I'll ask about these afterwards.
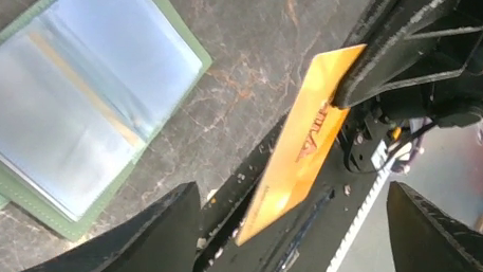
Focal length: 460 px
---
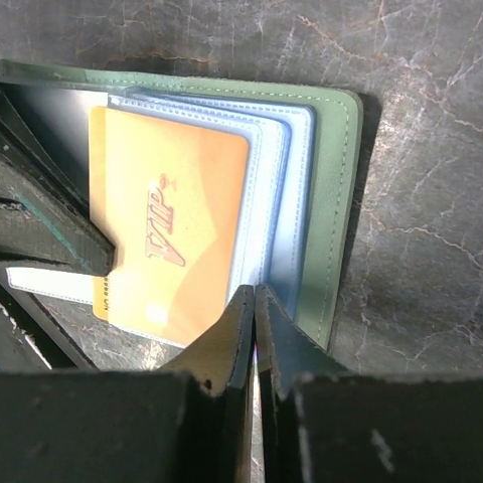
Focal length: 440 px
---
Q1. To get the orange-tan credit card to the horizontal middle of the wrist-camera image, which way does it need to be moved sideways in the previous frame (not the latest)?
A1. left

